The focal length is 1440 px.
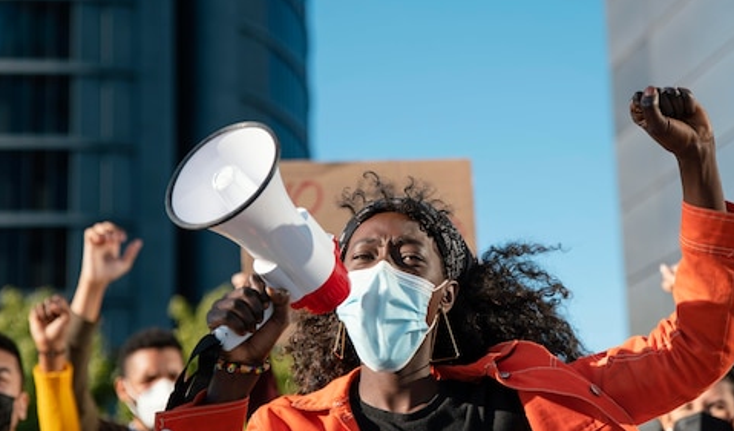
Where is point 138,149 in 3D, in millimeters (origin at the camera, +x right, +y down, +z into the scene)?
(-6633, -1914, 41975)

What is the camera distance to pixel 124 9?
141 ft

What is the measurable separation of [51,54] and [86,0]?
1905 millimetres

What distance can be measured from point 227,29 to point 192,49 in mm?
1285

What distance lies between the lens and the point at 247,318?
7.98 feet

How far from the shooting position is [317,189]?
553 cm

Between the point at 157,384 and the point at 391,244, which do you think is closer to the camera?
the point at 391,244

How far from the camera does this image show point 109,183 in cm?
4167

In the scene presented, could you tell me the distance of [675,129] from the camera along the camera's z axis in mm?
2663

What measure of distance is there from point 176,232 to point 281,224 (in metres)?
40.5

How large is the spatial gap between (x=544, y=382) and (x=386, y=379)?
34 centimetres

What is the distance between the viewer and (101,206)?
41673mm

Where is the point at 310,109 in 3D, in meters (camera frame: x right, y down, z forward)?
(-2.01, -3.74, 51.06)

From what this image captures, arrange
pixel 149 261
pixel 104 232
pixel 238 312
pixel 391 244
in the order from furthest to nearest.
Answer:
pixel 149 261 → pixel 104 232 → pixel 391 244 → pixel 238 312

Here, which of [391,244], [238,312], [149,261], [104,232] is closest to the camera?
[238,312]

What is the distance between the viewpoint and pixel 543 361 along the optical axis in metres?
3.07

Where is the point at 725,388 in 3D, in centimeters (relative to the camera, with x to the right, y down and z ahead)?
(118, 57, 470)

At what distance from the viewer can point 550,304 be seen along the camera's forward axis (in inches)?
139

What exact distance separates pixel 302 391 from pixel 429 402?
20.8 inches

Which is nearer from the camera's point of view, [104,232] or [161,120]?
[104,232]

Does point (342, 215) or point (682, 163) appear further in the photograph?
point (342, 215)

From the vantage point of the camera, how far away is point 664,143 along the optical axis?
2704 millimetres

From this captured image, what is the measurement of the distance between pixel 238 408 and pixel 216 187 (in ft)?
1.30
